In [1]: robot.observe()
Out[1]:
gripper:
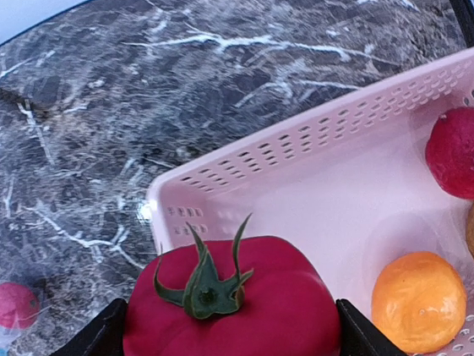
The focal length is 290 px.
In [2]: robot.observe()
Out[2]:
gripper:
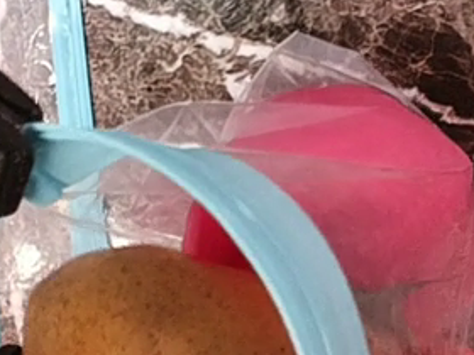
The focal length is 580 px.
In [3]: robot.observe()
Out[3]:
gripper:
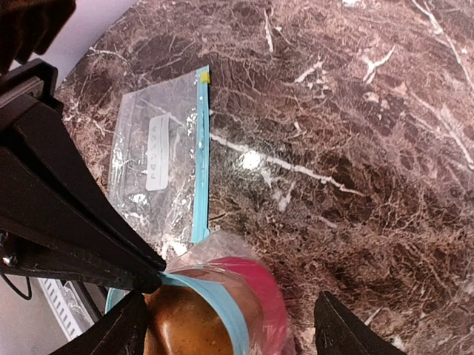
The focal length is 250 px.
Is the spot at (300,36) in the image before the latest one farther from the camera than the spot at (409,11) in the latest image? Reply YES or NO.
NO
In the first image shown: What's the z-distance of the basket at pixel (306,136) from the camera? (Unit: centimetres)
20.7 centimeters
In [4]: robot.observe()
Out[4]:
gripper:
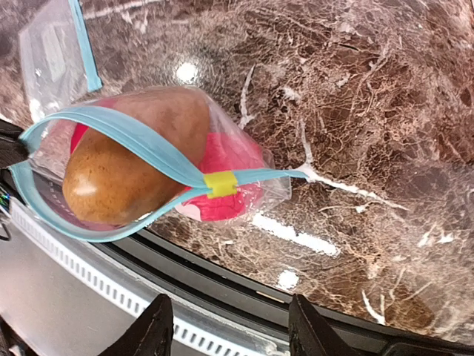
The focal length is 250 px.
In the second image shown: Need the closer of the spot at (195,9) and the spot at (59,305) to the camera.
the spot at (59,305)
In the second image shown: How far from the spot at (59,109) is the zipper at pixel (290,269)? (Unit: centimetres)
15.8 centimeters
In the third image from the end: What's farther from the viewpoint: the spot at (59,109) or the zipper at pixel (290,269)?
the spot at (59,109)
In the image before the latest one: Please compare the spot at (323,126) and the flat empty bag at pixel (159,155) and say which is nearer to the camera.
the spot at (323,126)
